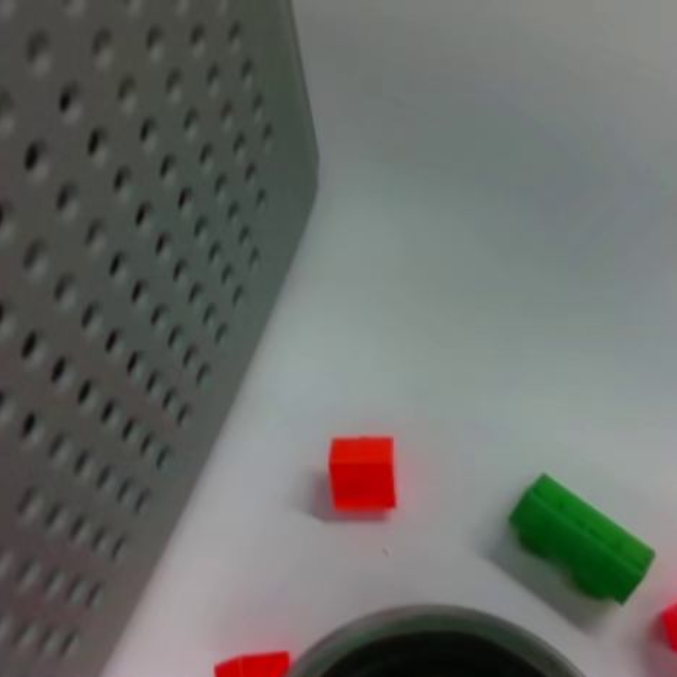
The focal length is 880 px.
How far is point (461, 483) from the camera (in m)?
0.22
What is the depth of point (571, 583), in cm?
21.2
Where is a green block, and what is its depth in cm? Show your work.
Position in the image: (581, 539)
Endpoints: (518, 502), (636, 586)
Span in pixels = sqrt((636 - 518)**2 + (586 - 502)**2) = 145 px
True span ~ 3.1 cm
Depth = focal length * true span / span in pixels = 880 * 3.1 / 145 = 18.8 cm
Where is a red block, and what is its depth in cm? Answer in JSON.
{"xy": [363, 471], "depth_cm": 21.3}
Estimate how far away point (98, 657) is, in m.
0.20
